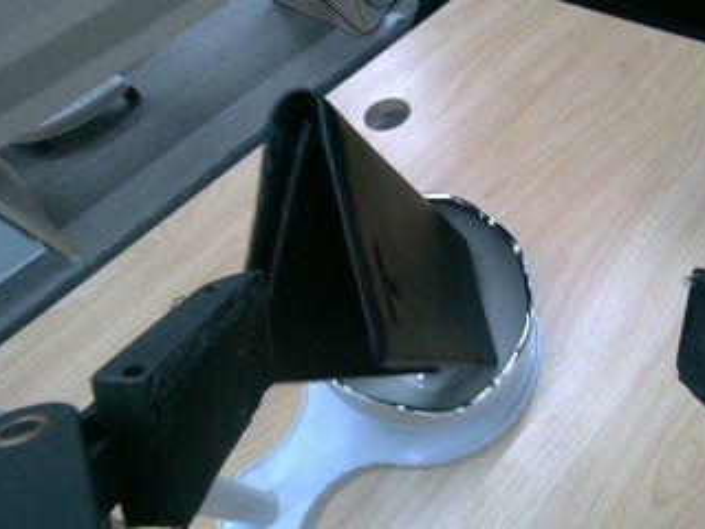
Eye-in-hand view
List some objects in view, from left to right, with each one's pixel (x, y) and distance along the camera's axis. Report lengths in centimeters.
- white plastic stand: [344, 428]; 31.2 cm
- black leather wallet: [364, 276]; 13.7 cm

